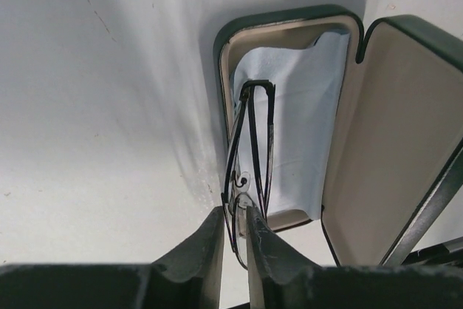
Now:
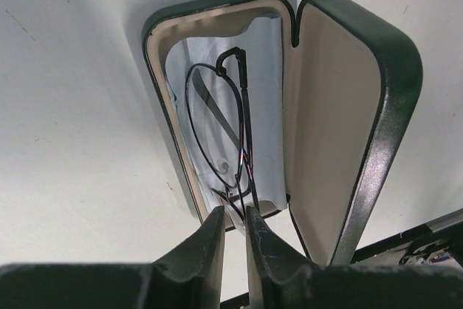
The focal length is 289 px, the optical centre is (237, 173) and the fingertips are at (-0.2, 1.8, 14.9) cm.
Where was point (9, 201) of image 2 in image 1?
[58, 192]
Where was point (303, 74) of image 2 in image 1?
[363, 90]
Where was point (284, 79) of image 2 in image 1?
[342, 93]
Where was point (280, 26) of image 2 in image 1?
[347, 42]
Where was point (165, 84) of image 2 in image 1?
[230, 91]
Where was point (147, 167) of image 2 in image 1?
[193, 169]
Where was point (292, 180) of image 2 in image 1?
[330, 191]
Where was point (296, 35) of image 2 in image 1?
[362, 52]
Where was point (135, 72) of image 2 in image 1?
[201, 78]
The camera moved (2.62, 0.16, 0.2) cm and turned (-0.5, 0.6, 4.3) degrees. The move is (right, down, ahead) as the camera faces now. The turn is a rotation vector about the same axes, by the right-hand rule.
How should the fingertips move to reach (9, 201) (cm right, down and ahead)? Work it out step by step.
In image 1: (58, 192)
Lens distortion: small
Corrected for the turn = (58, 192) rotated by (0.5, -0.6, -4.3) degrees = (56, 203)
Shift in x = 56 - 9 = 47 px
Pixels from centre = 56 - 237 = -181 px
Depth = (focal length * move right - pixels from centre * move ahead) / shift = (289 * 2.62 - (-181) * 0.2) / 47 = (757.18 - (-36.2)) / 47 = 793.38 / 47 = 16.9 cm
Right of the camera ≈ -13.5 cm
Down from the camera ≈ 1.7 cm
Offset = (right, down, depth) - fingertips = (-13.5, 1.7, 16.9) - (-0.2, 1.8, 14.9) = (-13.3, -0.1, 2.0) cm
Between the fingers? no
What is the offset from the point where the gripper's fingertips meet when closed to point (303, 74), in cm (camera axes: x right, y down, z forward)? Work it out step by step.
In image 1: (363, 90)
Lens distortion: small
Corrected for the turn = (363, 90) rotated by (0.5, -0.6, -4.3) degrees = (353, 79)
Shift in x = 353 - 303 = 50 px
Pixels from centre = 353 - 237 = 116 px
Depth = (focal length * move right - pixels from centre * move ahead) / shift = (289 * 2.62 - 116 * 0.2) / 50 = (757.18 - 23.2) / 50 = 733.98 / 50 = 14.7 cm
Right of the camera = (x - centre x) * depth / focal length = (303 - 237) * 14.7 / 289 = 3.4 cm
Down from the camera = (y - centre y) * depth / focal length = (74 - 173) * 14.7 / 289 = -5.0 cm
Offset = (right, down, depth) - fingertips = (3.4, -5.0, 14.7) - (-0.2, 1.8, 14.9) = (3.6, -6.8, -0.2) cm
Between the fingers? no
